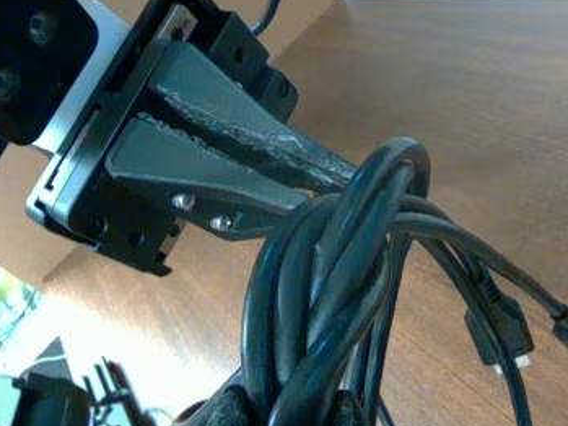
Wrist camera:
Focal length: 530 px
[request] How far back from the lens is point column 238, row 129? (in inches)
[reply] about 6.3 inches
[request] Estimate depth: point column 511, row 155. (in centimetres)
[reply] about 55.0 centimetres
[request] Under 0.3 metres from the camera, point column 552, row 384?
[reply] nope
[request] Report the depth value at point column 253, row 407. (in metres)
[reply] about 0.085 metres
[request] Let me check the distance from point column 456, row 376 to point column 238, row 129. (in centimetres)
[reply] about 34.3 centimetres
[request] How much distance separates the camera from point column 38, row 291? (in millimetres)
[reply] about 941 millimetres
